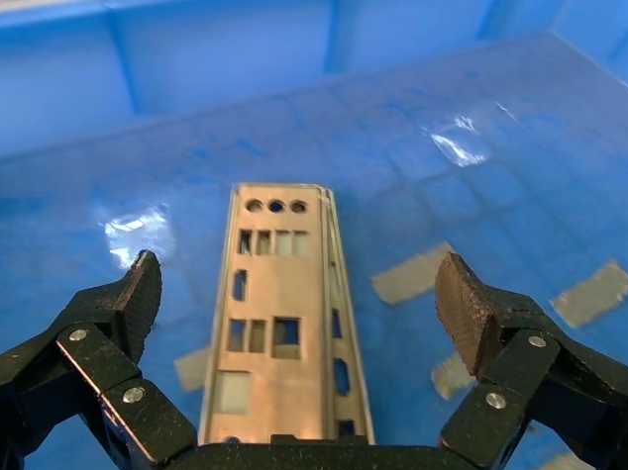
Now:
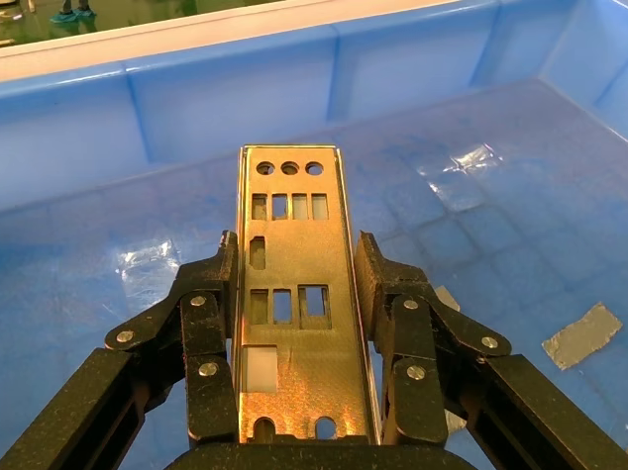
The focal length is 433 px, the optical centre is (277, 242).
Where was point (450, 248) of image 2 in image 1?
[454, 204]
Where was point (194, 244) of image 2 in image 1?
[183, 198]
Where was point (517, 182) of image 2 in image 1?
[526, 138]
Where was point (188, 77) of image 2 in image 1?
[176, 16]
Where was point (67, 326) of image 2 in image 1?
[46, 280]
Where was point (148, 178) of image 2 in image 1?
[134, 131]
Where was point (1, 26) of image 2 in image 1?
out of view
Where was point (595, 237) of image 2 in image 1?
[608, 195]
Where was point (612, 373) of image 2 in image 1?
[625, 332]
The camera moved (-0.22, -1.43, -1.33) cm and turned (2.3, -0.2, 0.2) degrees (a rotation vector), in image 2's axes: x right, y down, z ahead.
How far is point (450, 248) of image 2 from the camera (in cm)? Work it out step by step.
Same point in image 1: (454, 204)
Lens distortion: small
Corrected for the turn = (454, 204) rotated by (-2.3, 0.2, -0.2) degrees = (455, 221)
Parallax in y = 221 − 248 = -27 px
Pixels from centre = 221 − 242 = -21 px
Depth = (focal length × move down − pixels from centre × move ahead) ÷ parallax = (433 × (-1.43) − (-21) × (-1.33)) ÷ (-27) = (-619.19 − 27.93) ÷ (-27) = -647.12 ÷ (-27) = 24.0 cm
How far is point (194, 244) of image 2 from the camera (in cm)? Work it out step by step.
Same point in image 1: (183, 198)
Lens distortion: small
Corrected for the turn = (183, 198) rotated by (-2.3, 0.2, -0.2) degrees = (185, 216)
Parallax in y = 216 − 244 = -28 px
Pixels from centre = 216 − 242 = -26 px
Depth = (focal length × move down − pixels from centre × move ahead) ÷ parallax = (433 × (-1.43) − (-26) × (-1.33)) ÷ (-28) = (-619.19 − 34.58) ÷ (-28) = -653.77 ÷ (-28) = 23.3 cm
